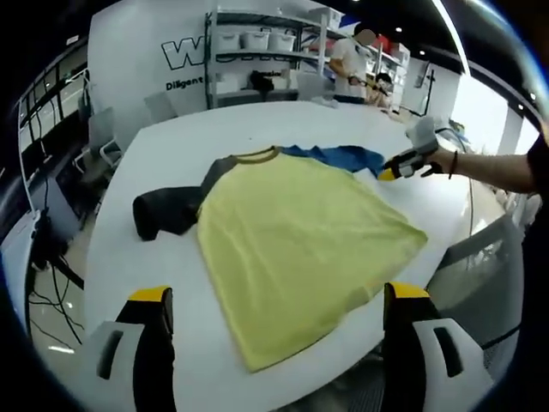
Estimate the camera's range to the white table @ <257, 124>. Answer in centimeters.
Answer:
67.2 cm.
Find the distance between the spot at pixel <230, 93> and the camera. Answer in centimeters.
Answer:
176.0 cm.
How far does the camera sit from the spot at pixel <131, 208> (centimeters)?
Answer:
30.6 cm.
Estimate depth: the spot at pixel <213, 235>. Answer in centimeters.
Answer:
26.7 cm.
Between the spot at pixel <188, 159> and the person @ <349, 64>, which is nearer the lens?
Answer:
The spot at pixel <188, 159>.
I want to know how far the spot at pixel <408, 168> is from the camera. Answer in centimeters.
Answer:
33.0 cm.
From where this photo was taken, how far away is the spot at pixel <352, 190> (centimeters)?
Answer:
36.8 cm.
